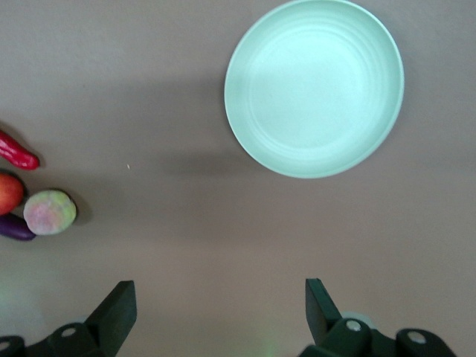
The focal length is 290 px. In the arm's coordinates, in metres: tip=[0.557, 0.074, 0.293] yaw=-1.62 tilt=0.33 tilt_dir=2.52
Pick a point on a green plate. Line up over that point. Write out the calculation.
Green plate: pixel (314, 79)
Spot straight below the gripper: (265, 147)
Error right in the image ≈ 0.062 m
Error up in the image ≈ 0.093 m
Image right, in the arm's axes = (cos(yaw), sin(yaw)) = (cos(-1.62), sin(-1.62)) = (-0.049, -0.999)
Image up, in the arm's axes = (-sin(yaw), cos(yaw)) = (0.999, -0.049)
Move = error right * image right + error up * image up = 0.062 * (-0.049, -0.999) + 0.093 * (0.999, -0.049) = (0.090, -0.066) m
Goal = tip + move = (0.557, 0.074) + (0.090, -0.066) = (0.647, 0.008) m
Distance to move = sqrt(0.090^2 + (-0.066)^2) = 0.112 m
Already lined up (within 0.02 m)? 0.112 >= 0.02, so no
